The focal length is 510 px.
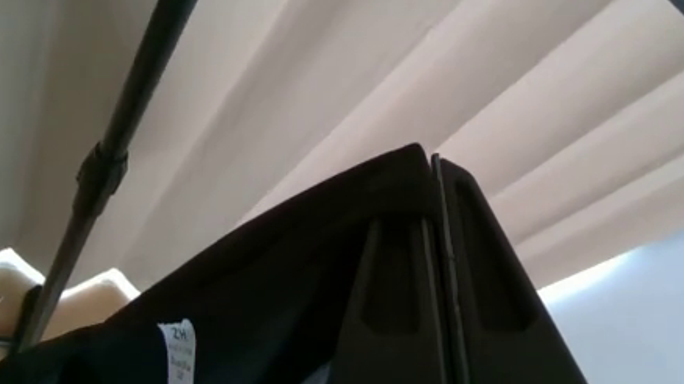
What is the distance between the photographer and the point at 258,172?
35.95 inches

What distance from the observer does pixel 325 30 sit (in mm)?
644

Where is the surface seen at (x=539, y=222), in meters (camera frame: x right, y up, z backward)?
(0.414, -0.063, -1.032)

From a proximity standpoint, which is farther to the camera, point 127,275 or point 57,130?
point 127,275

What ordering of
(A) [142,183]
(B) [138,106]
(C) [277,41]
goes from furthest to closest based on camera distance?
(A) [142,183]
(C) [277,41]
(B) [138,106]

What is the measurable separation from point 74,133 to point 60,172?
0.375 feet

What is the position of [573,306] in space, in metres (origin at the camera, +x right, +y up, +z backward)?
(0.516, -0.255, -1.085)

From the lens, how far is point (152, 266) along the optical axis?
124.1 centimetres

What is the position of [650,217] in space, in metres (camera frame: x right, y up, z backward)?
(0.625, -0.052, -0.972)

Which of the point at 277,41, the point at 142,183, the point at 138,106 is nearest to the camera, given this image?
the point at 138,106

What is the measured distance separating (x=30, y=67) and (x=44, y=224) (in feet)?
1.40

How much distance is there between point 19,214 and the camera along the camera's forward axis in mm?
964

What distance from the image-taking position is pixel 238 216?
3.383 feet

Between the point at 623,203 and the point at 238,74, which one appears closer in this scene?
the point at 238,74

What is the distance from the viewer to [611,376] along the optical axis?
94.7 cm

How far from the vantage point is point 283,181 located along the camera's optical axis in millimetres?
935

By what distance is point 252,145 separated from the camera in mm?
853

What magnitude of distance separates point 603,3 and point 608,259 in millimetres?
648

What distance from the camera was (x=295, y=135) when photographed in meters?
0.83

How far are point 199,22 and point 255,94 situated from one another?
0.14 metres

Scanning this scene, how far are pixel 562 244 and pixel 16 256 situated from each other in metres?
1.15

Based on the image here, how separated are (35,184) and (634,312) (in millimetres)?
1123

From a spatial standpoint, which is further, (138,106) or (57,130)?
(57,130)
